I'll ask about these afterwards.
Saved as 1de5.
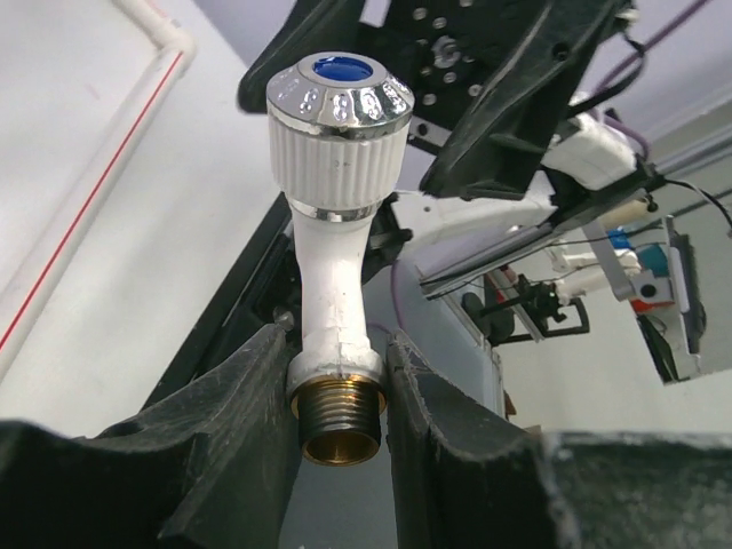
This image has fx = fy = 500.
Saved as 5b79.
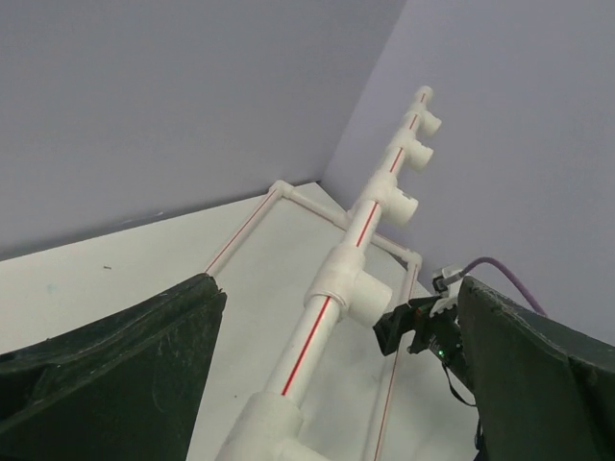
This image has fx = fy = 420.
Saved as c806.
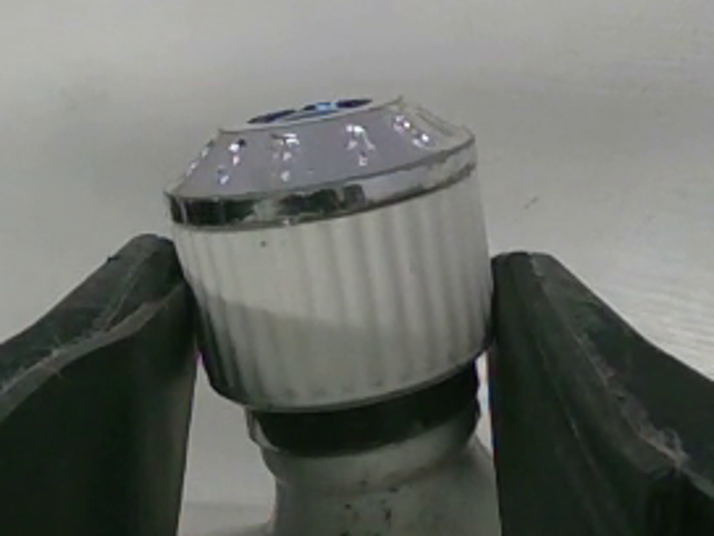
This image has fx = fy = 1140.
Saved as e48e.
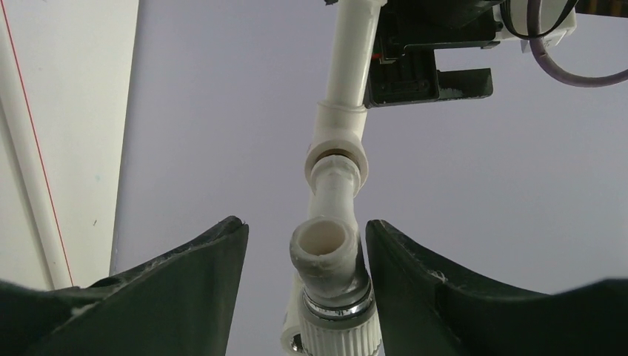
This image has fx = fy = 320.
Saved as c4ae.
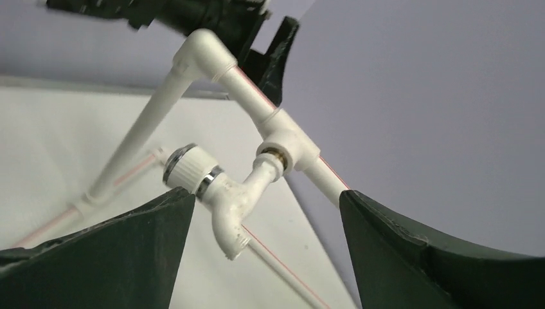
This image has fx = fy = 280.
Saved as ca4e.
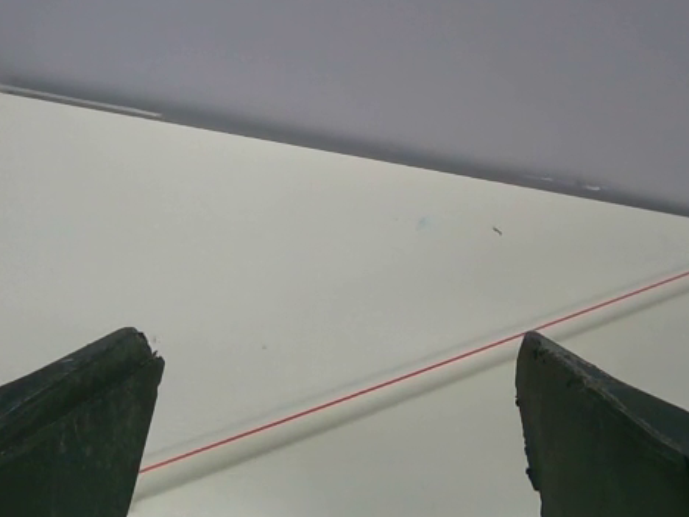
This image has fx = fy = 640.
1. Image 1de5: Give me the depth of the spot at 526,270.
Around 154.3 centimeters.
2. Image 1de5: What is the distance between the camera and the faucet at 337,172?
12.6 centimeters.
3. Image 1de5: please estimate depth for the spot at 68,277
Estimated at 37.1 centimeters.
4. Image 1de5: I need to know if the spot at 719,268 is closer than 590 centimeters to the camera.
Yes.
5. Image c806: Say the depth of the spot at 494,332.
Looks like 14.3 centimeters.
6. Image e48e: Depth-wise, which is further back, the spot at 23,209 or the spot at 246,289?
The spot at 246,289 lies farther out.
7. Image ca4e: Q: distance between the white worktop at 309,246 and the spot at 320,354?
That's roughly 11.4 centimeters.
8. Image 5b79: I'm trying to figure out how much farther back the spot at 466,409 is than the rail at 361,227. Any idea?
By about 38.0 centimeters.
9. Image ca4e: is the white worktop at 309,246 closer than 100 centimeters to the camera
Yes.
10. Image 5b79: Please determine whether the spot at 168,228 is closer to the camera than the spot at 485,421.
No.
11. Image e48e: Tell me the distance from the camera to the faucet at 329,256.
Maybe 10.1 centimeters.
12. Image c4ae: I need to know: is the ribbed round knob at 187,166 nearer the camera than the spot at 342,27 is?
Yes.
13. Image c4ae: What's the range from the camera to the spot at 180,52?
27.1 centimeters or so.
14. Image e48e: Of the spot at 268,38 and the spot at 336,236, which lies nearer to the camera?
the spot at 336,236
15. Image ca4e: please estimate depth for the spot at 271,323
About 56.8 centimeters.
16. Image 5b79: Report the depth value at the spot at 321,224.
Approximately 101.1 centimeters.
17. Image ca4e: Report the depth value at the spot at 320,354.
I'd say 56.2 centimeters.
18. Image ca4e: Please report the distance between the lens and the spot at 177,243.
Around 59.0 centimeters.
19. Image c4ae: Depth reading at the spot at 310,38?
81.4 centimeters.
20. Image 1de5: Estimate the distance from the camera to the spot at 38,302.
Approximately 34.4 centimeters.
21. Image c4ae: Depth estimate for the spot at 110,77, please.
Around 67.1 centimeters.
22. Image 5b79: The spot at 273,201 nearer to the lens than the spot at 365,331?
No.
